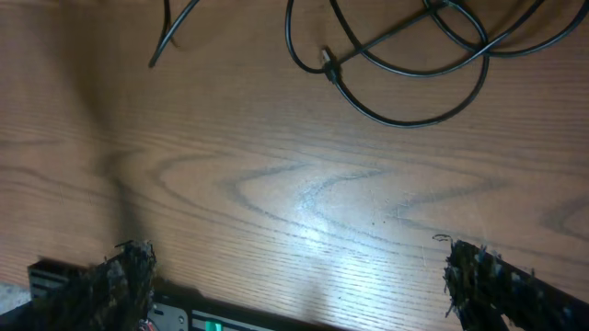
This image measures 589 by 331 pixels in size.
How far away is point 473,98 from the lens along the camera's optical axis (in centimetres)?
27.7

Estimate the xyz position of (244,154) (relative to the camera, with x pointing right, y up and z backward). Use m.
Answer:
(-0.056, 0.012, -0.354)

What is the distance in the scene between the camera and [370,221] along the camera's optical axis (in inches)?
12.83

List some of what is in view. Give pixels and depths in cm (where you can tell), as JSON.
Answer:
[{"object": "black cables", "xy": [329, 62]}, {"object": "table", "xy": [304, 185], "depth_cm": 34.0}]

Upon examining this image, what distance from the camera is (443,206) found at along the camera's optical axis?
11.89 inches

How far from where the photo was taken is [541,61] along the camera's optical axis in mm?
259

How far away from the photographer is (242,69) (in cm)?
33.7

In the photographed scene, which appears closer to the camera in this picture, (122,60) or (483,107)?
(483,107)

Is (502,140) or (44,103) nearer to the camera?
(502,140)

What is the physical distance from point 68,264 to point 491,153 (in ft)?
1.988

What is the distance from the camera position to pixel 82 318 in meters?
0.067

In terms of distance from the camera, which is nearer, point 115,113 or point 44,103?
point 115,113

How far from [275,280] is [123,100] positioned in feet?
1.000

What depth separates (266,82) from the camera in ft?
1.087

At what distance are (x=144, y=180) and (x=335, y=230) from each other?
0.261 meters

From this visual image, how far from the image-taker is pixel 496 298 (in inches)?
2.87

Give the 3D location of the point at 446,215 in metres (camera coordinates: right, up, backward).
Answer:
(0.158, -0.053, -0.303)

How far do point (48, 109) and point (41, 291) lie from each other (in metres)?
0.288
